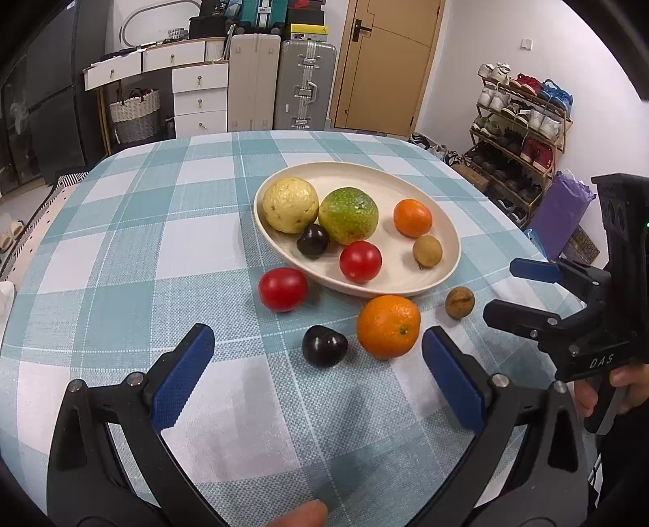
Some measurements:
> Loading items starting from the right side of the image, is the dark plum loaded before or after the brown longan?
After.
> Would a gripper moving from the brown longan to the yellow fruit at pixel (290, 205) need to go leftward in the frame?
Yes.
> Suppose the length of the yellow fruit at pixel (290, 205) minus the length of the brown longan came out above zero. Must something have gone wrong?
No.
